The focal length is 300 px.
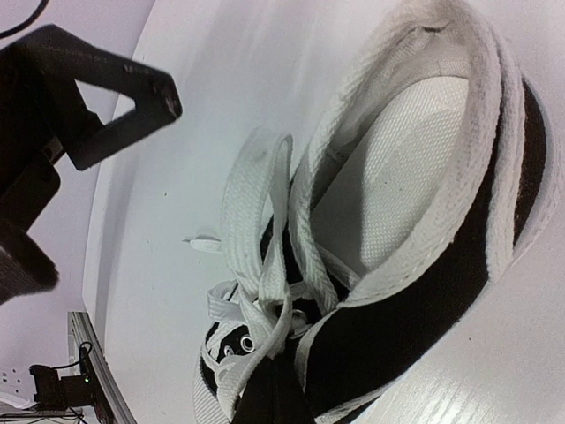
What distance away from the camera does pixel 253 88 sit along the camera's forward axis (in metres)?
0.214

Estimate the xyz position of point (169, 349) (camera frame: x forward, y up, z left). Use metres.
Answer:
(0.266, -0.134, 0.106)

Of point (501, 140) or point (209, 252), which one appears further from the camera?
point (209, 252)

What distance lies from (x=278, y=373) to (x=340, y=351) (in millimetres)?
21

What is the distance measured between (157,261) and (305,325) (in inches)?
9.59

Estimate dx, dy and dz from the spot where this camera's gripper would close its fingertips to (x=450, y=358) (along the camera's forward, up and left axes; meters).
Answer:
(0.011, -0.010, -0.075)

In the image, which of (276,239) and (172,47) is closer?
(276,239)

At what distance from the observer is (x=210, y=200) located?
0.235 m

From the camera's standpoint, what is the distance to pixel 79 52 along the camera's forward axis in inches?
3.07

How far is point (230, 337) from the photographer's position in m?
0.134

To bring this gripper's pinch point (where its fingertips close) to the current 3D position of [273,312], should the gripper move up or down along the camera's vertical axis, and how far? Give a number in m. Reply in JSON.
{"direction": "up", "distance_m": 0.022}

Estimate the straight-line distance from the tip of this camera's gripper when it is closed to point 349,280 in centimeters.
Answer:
4.1

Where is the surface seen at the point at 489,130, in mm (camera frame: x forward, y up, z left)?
(40, 13, -35)

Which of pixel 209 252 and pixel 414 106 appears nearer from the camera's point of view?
pixel 414 106

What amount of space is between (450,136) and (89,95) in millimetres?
603

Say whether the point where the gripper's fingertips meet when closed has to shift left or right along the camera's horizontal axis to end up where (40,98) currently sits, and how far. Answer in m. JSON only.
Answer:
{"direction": "left", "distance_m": 0.099}

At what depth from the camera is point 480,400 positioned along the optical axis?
0.298ft

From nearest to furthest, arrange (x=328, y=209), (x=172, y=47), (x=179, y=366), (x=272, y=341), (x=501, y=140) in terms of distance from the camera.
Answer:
(x=501, y=140) → (x=272, y=341) → (x=328, y=209) → (x=179, y=366) → (x=172, y=47)

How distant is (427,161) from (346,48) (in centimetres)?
10.5

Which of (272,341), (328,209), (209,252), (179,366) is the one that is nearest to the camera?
(272,341)

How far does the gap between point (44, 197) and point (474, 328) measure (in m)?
0.193

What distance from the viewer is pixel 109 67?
77 millimetres

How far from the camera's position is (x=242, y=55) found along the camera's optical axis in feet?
0.755

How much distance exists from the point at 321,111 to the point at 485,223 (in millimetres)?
134

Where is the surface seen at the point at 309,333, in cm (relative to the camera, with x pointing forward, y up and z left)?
(7.5, -3.2, -0.9)

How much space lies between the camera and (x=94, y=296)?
489mm

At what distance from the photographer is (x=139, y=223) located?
0.339 meters
